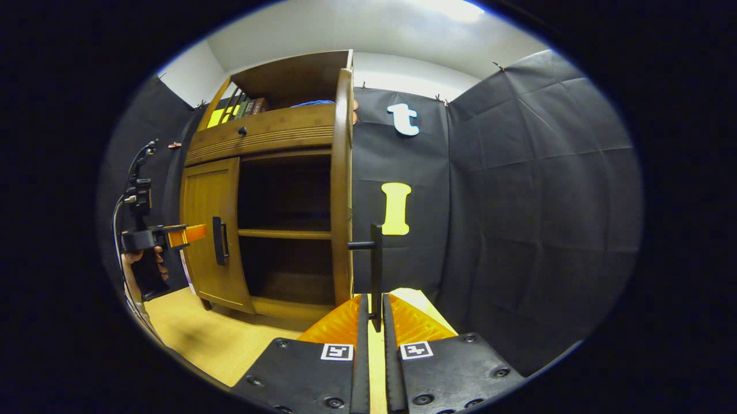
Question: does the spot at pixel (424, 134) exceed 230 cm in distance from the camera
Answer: No.

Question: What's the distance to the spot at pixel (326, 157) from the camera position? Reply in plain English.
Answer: The camera sees the spot at pixel (326, 157) at a depth of 44.5 cm.

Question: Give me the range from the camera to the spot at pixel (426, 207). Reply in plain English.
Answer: The photo places the spot at pixel (426, 207) at a depth of 105.6 cm.

